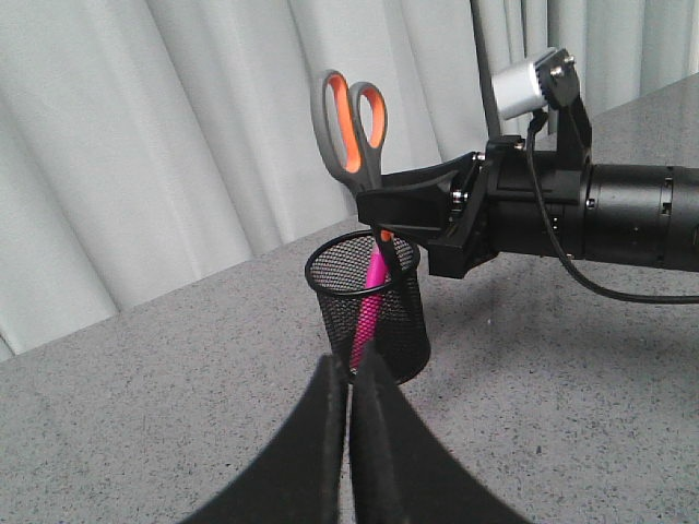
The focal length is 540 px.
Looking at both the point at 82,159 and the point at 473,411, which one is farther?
the point at 82,159

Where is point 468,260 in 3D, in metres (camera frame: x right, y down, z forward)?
(0.064, 0.011, 0.292)

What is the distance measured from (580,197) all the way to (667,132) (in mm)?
540

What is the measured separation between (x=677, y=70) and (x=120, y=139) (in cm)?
83.4

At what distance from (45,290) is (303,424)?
0.54 metres

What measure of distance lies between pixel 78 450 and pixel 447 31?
59.6cm

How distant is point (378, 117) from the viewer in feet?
1.19

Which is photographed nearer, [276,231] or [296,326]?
[296,326]

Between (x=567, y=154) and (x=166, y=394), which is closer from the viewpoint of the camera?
(x=567, y=154)

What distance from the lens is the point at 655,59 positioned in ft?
2.76

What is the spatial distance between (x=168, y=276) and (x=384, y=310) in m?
0.32

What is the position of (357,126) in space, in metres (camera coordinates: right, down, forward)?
(0.005, -0.071, 0.336)

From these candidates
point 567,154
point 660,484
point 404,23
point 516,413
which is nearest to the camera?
point 567,154

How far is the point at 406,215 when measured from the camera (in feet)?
1.08

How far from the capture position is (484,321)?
1.519 feet

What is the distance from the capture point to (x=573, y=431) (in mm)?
355

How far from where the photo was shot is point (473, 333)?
0.45m

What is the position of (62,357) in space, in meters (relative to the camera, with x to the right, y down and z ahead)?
(-0.280, 0.114, 0.530)

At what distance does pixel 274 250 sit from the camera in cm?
64.1

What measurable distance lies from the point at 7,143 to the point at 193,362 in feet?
0.85

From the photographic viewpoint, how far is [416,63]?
2.196 ft

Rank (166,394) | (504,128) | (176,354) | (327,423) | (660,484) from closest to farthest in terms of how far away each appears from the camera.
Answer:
(327,423)
(660,484)
(166,394)
(176,354)
(504,128)

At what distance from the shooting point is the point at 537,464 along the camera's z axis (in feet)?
1.11
